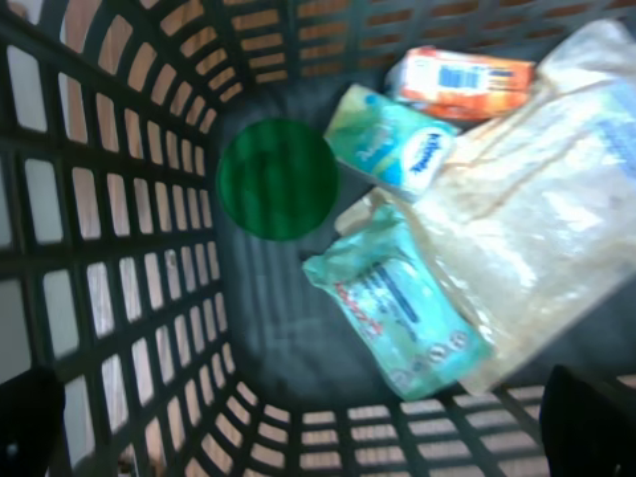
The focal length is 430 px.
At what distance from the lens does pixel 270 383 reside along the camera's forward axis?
0.309m

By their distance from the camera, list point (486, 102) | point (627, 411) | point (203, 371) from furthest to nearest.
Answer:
point (486, 102)
point (203, 371)
point (627, 411)

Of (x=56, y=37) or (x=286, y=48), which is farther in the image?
(x=286, y=48)

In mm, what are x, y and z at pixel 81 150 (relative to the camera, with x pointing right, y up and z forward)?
(-86, 32, 151)

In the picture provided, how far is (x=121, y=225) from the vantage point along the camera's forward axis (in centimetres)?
17.2

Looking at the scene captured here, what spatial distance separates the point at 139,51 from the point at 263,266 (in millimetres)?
168

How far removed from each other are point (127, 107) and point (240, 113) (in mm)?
121

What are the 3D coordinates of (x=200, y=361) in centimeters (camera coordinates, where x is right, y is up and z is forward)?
(-6.7, -7.0, 24.0)

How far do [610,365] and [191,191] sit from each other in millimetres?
310

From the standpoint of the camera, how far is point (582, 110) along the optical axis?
0.277 m

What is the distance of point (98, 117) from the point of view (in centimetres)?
16.5

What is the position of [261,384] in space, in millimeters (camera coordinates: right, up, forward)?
(-41, -105, 306)

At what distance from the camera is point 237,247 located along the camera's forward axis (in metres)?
0.309

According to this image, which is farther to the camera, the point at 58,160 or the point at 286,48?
the point at 286,48

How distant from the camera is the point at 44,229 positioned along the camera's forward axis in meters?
0.128

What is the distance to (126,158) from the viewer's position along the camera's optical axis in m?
0.184

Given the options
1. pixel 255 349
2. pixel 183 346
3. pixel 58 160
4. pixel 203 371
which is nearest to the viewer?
pixel 58 160

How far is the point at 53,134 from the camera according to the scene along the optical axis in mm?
136

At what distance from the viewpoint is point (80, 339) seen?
138mm

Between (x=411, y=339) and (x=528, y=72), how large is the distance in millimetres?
180

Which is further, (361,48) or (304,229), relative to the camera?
(361,48)

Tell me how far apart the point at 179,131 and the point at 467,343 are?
22.6cm

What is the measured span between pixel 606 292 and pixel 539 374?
7.1cm
